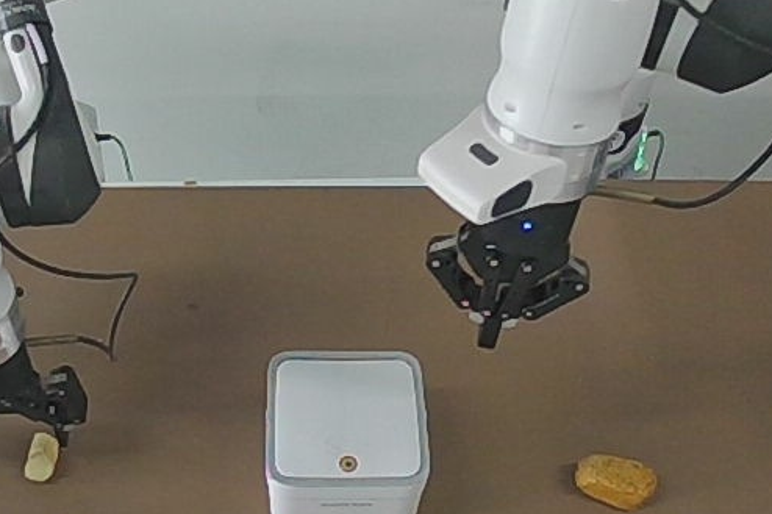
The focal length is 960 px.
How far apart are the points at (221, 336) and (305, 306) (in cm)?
10.7
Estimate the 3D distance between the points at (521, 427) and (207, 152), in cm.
119.7
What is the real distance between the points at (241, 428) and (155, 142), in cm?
113.1
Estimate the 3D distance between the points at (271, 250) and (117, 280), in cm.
18.9
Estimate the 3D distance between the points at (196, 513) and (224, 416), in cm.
11.8
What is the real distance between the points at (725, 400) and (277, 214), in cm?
57.3
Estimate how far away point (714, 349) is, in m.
1.097
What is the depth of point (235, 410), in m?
1.039
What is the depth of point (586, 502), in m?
0.979
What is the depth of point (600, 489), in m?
0.967
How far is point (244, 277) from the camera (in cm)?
115.8
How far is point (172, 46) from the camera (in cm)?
180.2
